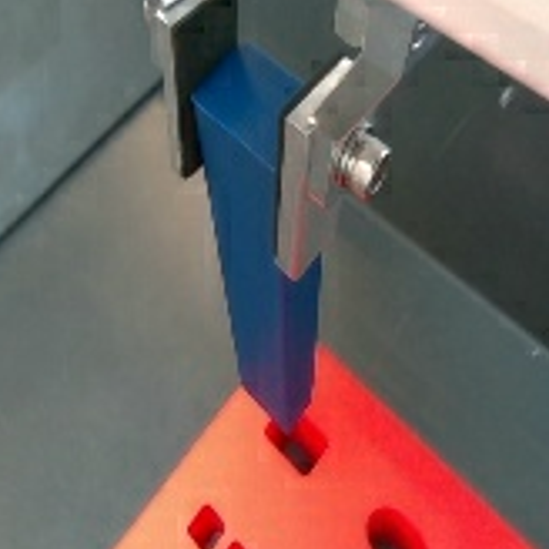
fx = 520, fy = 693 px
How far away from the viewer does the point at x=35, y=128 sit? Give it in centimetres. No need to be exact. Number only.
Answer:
49
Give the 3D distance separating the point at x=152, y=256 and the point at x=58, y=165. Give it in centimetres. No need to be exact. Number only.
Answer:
13
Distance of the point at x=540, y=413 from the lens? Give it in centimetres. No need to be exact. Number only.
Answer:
39
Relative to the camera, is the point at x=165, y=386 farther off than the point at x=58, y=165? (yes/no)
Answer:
no
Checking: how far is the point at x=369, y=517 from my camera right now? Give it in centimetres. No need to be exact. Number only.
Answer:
31
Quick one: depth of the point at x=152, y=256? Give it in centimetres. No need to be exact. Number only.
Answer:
46
